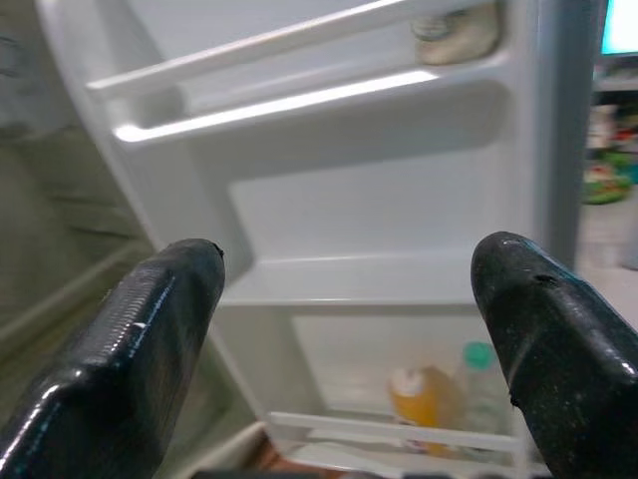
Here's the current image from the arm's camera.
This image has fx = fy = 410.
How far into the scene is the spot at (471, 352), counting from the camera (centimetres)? 52.1 centimetres
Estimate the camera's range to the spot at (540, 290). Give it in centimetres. 7.2 centimetres
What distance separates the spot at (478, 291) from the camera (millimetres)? 97 millimetres
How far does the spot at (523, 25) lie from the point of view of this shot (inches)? 11.0 inches
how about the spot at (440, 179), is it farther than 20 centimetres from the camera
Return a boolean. true
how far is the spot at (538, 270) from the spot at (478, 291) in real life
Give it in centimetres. 2.2 centimetres
